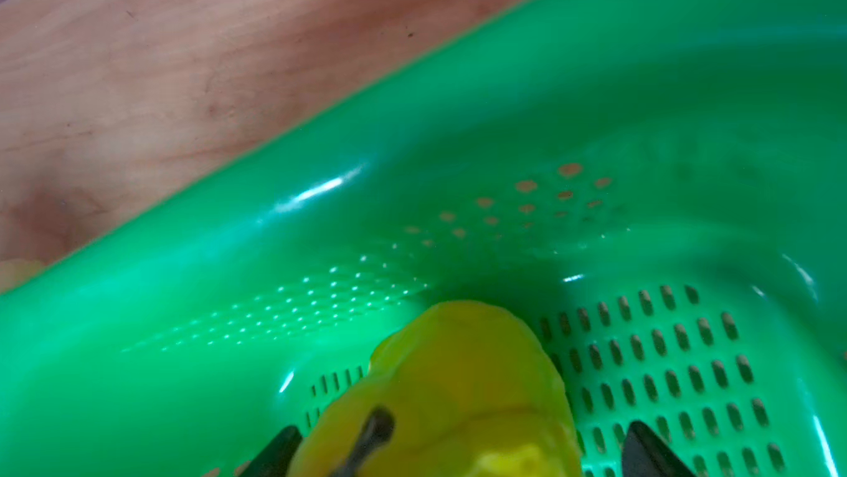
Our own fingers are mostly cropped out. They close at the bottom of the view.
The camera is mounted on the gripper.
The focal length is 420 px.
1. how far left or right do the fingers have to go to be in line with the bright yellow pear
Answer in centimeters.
Left 0.5 centimetres
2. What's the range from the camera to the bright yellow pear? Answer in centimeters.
8.6 centimetres
